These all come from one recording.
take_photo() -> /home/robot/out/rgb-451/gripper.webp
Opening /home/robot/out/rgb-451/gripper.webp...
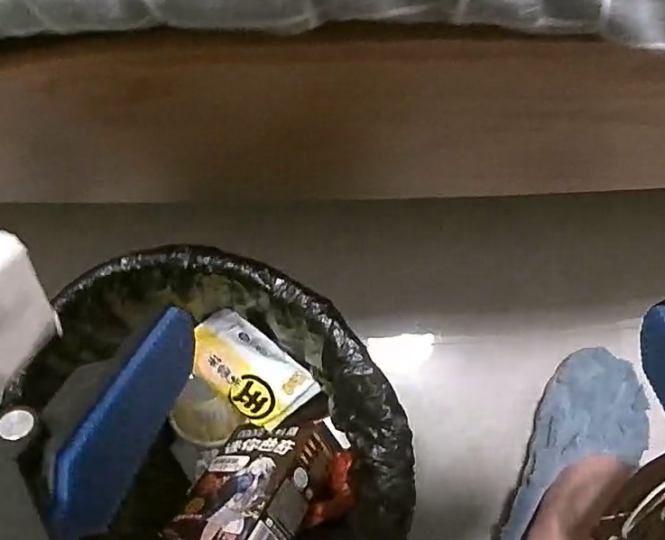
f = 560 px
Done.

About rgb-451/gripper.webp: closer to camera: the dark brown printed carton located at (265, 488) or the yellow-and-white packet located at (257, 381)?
dark brown printed carton
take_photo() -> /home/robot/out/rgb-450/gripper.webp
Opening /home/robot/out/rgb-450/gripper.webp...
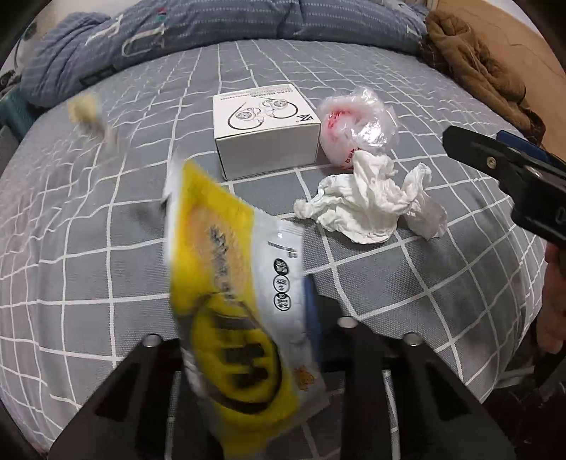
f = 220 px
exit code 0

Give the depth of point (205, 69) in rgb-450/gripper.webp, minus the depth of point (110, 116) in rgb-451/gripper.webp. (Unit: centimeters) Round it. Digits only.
4
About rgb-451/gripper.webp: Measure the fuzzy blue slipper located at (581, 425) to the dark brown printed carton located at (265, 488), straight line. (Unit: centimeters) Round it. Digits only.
30
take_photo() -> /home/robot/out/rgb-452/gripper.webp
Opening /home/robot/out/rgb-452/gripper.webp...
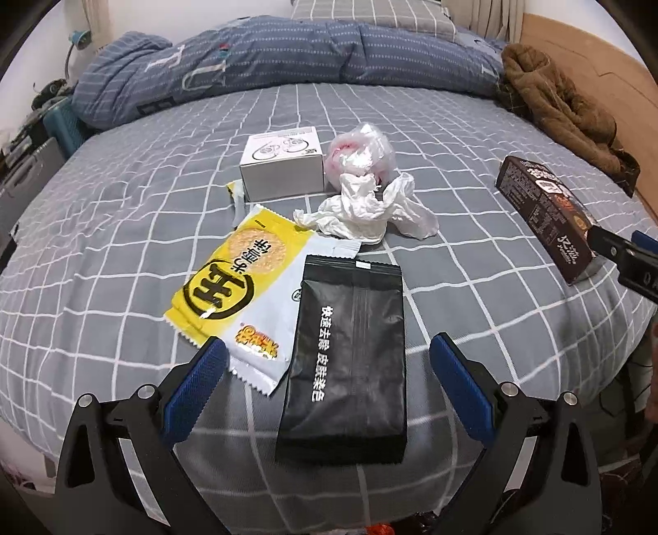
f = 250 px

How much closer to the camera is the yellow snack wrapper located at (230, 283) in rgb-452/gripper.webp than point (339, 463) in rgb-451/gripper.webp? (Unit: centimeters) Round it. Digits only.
35
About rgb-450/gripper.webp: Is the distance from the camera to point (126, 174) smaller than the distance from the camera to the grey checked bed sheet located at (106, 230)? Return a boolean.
false
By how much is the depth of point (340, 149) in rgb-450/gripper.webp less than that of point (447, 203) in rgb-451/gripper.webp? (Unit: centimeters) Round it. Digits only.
47
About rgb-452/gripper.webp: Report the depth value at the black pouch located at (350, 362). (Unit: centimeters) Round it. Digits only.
12
